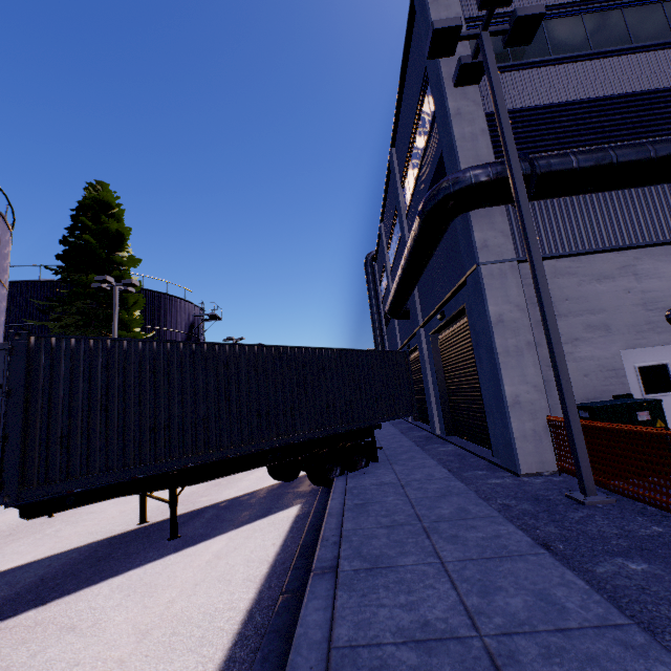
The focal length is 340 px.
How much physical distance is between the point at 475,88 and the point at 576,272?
577 cm

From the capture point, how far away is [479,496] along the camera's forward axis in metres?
6.14

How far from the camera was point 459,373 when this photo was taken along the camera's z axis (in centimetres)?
1262

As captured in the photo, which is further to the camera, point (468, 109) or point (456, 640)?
point (468, 109)

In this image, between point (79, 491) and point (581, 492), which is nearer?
point (79, 491)

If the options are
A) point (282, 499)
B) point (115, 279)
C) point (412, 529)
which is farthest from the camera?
point (115, 279)

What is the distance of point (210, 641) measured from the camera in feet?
11.3

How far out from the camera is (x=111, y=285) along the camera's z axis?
63.4ft

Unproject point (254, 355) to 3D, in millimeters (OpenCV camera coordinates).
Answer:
(-1915, 482, 7906)

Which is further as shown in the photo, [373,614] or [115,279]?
[115,279]

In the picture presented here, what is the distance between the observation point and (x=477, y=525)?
16.1 ft

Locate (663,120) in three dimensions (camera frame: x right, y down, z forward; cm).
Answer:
(887, -583, 908)

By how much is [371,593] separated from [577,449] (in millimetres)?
4581

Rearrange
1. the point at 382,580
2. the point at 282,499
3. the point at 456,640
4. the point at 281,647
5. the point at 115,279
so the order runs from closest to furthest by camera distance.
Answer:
1. the point at 456,640
2. the point at 281,647
3. the point at 382,580
4. the point at 282,499
5. the point at 115,279

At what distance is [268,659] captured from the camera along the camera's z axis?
9.90ft

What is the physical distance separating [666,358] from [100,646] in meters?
11.8

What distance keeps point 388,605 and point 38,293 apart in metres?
28.9

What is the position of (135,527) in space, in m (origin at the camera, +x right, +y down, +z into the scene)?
(-4.38, 4.22, 7.35)

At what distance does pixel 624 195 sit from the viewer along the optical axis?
8766 millimetres

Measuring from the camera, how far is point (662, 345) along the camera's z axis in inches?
317

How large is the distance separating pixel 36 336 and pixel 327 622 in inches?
222

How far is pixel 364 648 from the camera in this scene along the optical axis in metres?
2.77

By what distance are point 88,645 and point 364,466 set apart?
696 centimetres
